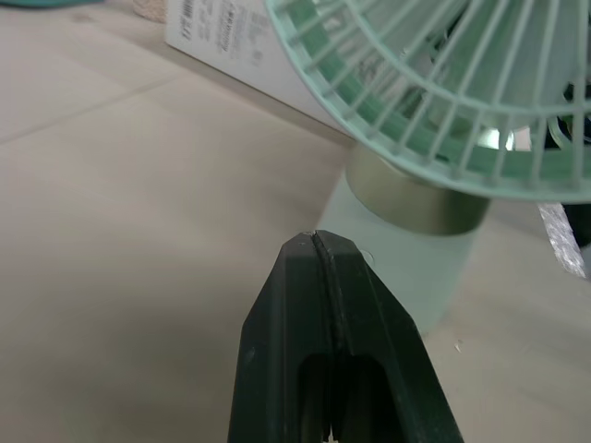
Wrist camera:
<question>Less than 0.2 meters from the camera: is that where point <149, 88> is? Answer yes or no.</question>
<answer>No.</answer>
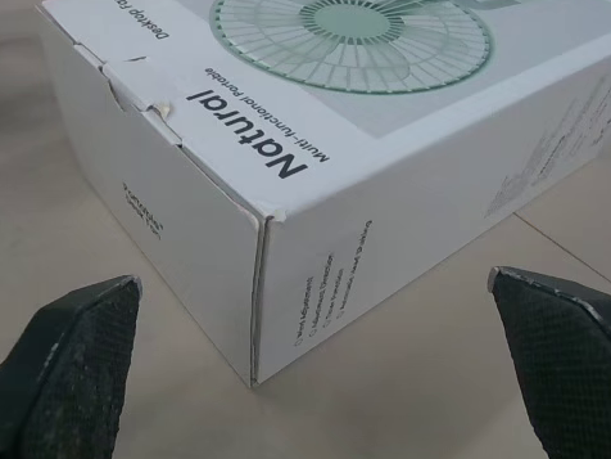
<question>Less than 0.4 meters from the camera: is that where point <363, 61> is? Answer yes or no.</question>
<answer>Yes.</answer>
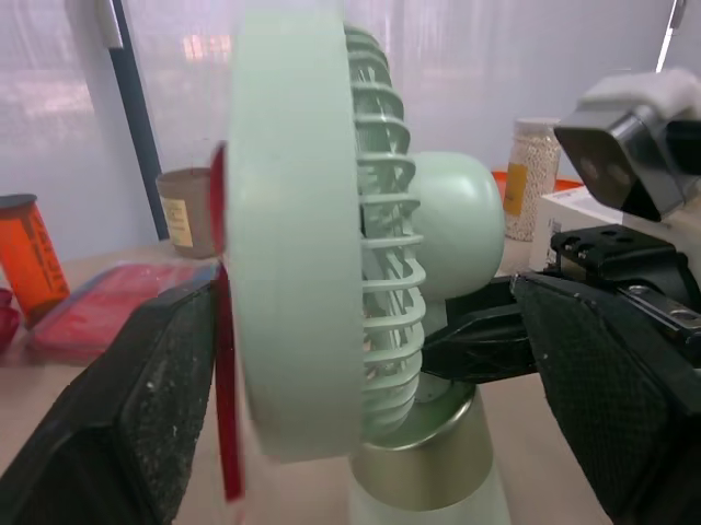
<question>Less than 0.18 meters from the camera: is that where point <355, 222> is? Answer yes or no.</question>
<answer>Yes.</answer>
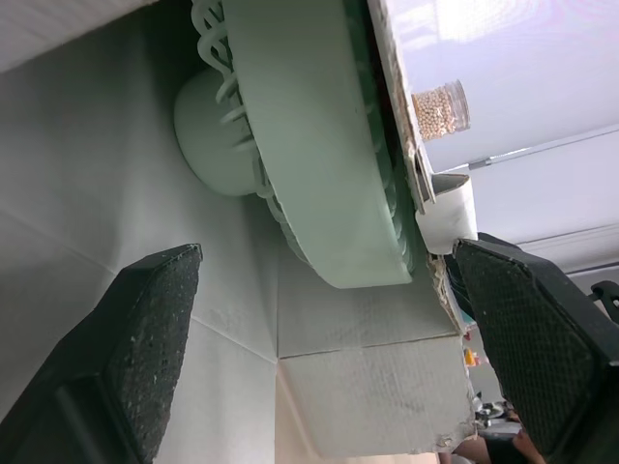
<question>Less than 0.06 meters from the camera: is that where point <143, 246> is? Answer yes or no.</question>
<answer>No.</answer>
